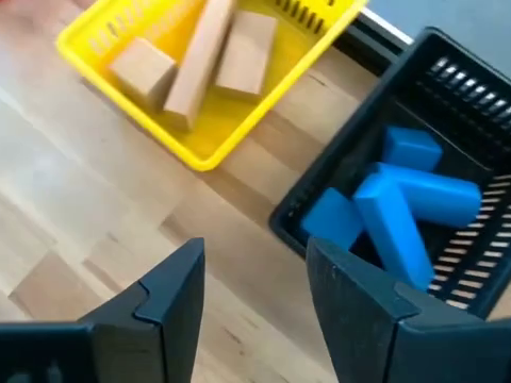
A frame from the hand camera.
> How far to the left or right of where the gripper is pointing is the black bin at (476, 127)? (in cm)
15.3 centimetres to the right.
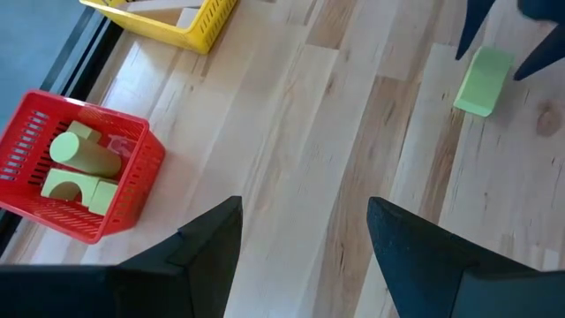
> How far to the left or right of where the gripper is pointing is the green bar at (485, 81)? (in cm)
16.9 centimetres to the right.
